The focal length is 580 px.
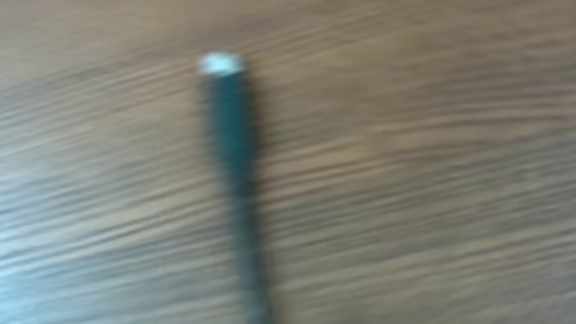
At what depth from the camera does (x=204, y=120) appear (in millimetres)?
172

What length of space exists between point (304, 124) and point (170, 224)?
4.9 cm

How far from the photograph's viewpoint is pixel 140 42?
180 millimetres

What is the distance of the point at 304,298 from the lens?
159 millimetres

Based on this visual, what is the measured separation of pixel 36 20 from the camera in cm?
18.6

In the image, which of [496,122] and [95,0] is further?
[95,0]

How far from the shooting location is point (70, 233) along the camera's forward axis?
0.170 metres

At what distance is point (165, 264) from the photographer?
16.5 centimetres

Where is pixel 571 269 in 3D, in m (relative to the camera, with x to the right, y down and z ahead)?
(0.074, 0.028, 0.153)

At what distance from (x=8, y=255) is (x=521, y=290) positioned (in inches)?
5.82

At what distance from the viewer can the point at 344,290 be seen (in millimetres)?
158

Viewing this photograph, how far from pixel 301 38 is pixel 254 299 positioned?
7.7 centimetres

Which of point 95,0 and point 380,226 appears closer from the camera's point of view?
point 380,226

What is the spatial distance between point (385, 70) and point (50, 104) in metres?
0.103

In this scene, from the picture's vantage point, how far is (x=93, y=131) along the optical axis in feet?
0.577

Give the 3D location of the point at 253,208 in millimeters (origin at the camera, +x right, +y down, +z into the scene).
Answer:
(-10, 13, 165)

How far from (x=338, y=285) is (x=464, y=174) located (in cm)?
4.6

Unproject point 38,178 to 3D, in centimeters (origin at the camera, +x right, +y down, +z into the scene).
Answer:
(-7.7, 0.5, 17.5)

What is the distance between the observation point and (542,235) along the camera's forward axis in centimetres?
15.6

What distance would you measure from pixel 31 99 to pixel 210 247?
75mm
